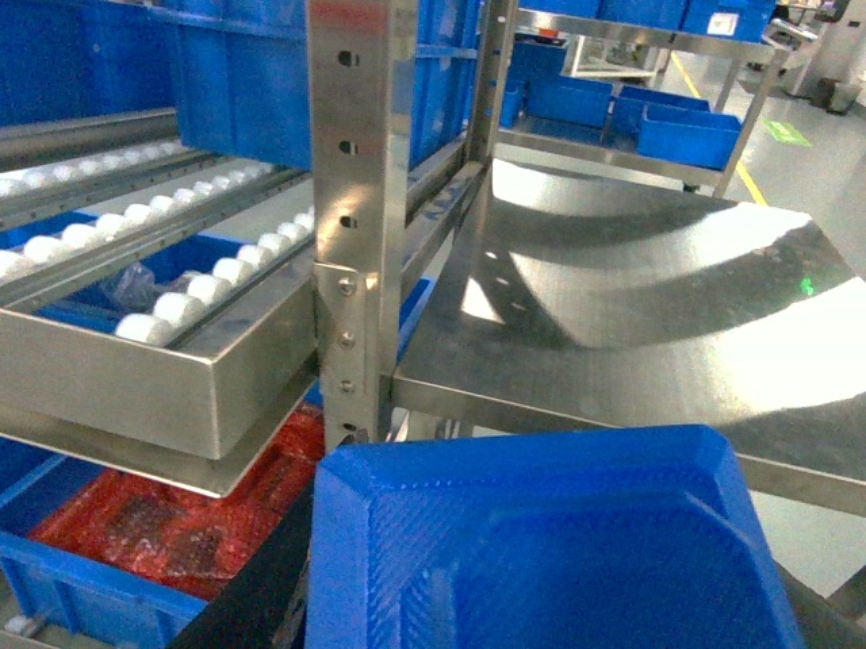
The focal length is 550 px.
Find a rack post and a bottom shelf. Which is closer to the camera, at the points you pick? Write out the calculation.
Rack post: at (355, 204), depth ≈ 34.6 cm
Bottom shelf: at (149, 387), depth ≈ 28.6 cm
Comparison: 28.6 < 34.6
Closer: bottom shelf
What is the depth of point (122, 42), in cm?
79.0
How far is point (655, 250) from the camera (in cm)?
74.3
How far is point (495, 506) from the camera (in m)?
0.072
